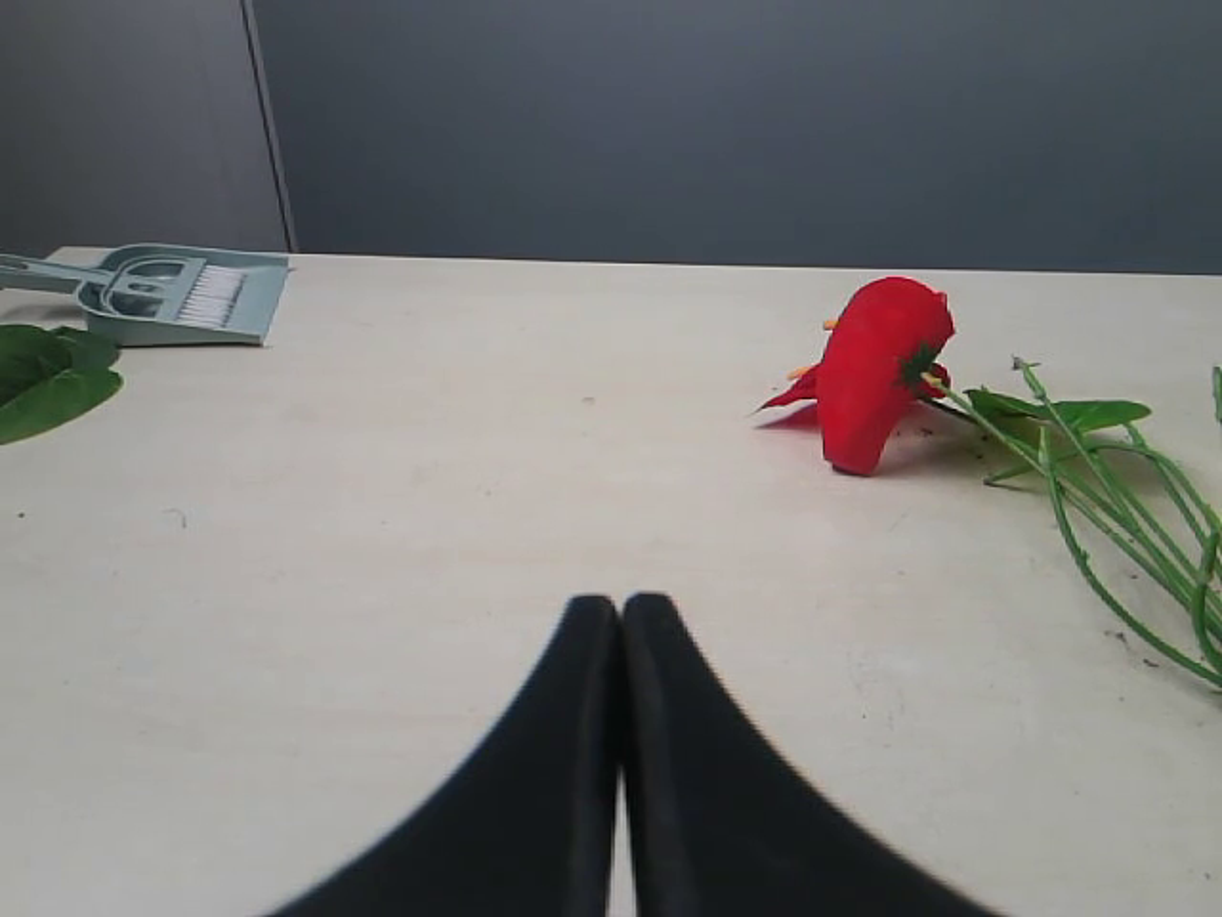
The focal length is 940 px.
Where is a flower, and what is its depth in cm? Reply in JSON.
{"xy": [873, 367], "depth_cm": 42.4}
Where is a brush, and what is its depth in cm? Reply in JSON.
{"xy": [182, 297], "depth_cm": 58.3}
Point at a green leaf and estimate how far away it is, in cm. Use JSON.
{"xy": [50, 386], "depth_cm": 50.1}
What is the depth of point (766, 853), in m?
0.065
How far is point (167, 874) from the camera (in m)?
0.278
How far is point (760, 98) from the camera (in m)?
0.827
